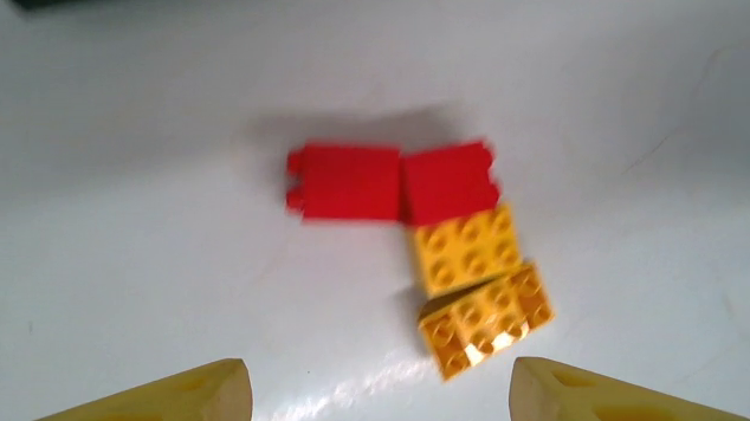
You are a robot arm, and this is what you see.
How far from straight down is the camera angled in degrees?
around 14°
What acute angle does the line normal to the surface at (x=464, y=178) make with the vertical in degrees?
around 1°
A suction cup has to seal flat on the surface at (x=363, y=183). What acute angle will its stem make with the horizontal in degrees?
around 89°
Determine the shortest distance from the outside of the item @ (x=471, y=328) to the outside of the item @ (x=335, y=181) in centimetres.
around 4.8 centimeters
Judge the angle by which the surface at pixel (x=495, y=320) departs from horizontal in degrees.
around 0°
